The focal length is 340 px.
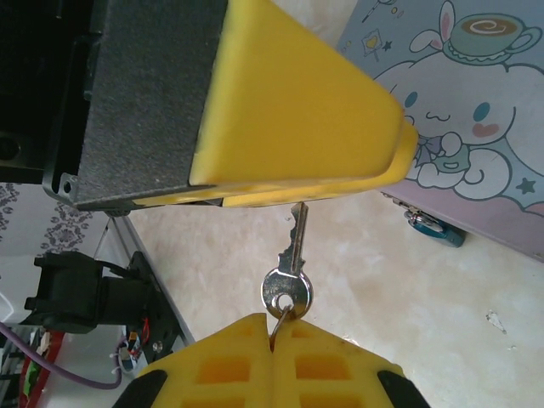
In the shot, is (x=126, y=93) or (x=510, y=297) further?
(x=510, y=297)

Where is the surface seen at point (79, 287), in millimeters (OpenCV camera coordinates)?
(-225, 93, 386)

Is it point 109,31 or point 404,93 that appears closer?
point 109,31

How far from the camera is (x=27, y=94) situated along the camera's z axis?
8.4 cm

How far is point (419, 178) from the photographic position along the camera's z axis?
150 millimetres

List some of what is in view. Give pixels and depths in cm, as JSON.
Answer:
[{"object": "key", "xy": [291, 255], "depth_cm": 9.1}, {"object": "padlock", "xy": [429, 225], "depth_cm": 17.8}, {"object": "pastel-blue tin", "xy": [476, 127], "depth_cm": 13.7}]

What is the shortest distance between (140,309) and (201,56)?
456mm

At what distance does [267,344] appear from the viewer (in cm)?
7.4

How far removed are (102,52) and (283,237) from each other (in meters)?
0.26

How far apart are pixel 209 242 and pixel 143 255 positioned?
0.19 m

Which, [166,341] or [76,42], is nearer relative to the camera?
[76,42]

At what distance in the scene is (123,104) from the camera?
0.06 metres

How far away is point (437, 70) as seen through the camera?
0.16m

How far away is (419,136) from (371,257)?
11.1 cm

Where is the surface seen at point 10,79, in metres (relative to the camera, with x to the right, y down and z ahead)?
(-0.064, -0.031, 0.081)

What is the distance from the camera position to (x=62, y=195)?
0.09m

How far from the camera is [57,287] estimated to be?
0.37 m

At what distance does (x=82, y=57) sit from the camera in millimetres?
84
